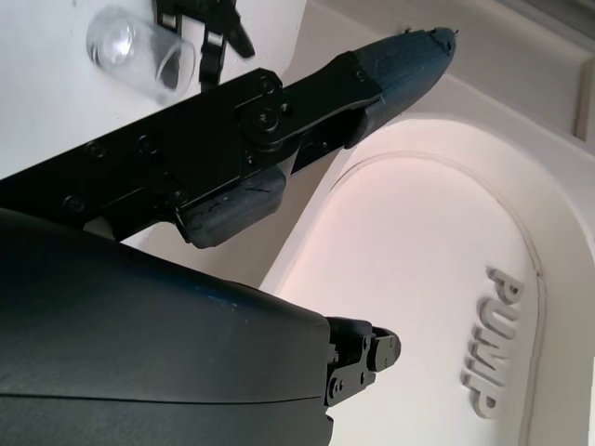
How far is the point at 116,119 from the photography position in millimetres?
455

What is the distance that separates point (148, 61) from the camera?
39.2cm

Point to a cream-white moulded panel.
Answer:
(417,307)

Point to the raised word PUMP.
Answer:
[490,339]

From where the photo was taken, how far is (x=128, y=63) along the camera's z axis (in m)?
0.38

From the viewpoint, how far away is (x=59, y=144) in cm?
38.5

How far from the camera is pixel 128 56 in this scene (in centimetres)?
38.0

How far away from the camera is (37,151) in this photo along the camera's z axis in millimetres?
365
